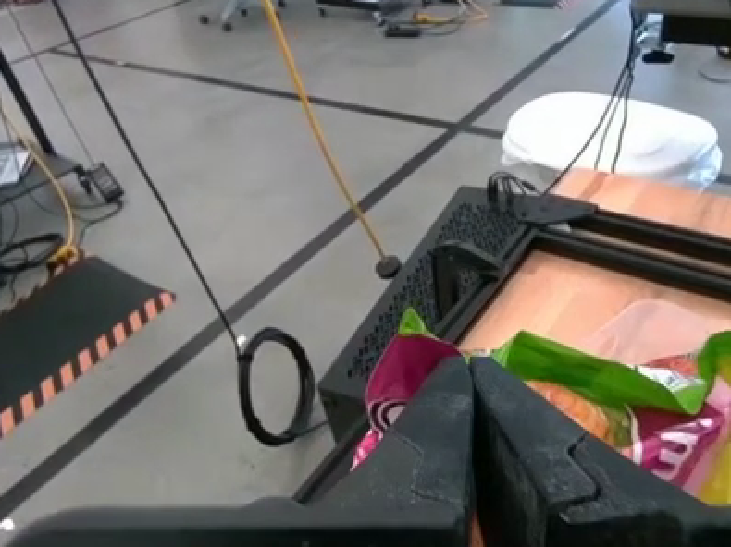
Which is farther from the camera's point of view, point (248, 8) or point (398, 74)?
point (248, 8)

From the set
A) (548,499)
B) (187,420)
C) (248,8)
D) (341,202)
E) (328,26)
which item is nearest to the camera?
(548,499)

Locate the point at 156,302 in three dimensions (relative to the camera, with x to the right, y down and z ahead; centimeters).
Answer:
(-68.3, 9.6, 203.8)

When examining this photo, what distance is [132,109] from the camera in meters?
3.403

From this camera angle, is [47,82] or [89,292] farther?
[47,82]

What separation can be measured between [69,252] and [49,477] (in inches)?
39.69

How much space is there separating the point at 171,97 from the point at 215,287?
1.838m

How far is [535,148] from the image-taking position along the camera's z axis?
4.173 feet

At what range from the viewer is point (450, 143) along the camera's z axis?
2602mm

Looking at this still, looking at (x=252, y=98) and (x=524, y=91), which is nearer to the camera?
(x=524, y=91)

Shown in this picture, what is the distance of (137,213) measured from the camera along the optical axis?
252.0 cm

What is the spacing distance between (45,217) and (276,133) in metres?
1.045

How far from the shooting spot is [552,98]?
1394 mm

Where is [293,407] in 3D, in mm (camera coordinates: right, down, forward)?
(-183, 348, 1565)

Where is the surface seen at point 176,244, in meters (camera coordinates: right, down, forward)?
(-0.697, -0.106, 2.307)

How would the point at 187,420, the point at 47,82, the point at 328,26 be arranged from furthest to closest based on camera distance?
the point at 328,26 > the point at 47,82 > the point at 187,420

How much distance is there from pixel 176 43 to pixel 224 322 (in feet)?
10.013

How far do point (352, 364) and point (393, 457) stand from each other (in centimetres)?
85.2

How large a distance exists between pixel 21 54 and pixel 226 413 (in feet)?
11.974

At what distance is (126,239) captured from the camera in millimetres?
2381

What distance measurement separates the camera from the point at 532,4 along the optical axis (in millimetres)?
3834

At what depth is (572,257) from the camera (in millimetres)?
596

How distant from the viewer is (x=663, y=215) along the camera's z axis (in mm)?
631
